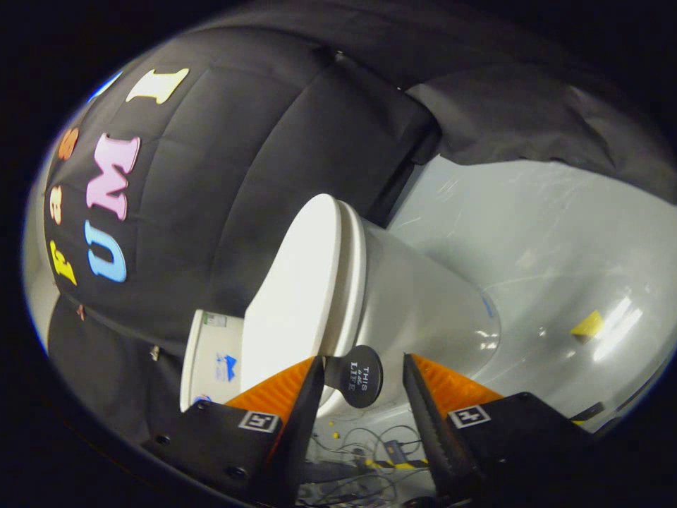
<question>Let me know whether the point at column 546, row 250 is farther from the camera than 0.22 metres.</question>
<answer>yes</answer>
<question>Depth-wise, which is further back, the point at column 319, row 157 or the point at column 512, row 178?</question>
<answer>the point at column 319, row 157</answer>
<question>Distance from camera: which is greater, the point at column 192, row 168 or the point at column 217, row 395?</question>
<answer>the point at column 192, row 168</answer>
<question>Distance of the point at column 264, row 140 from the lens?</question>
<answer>0.656 metres</answer>
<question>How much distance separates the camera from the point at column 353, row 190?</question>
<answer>0.886 metres</answer>
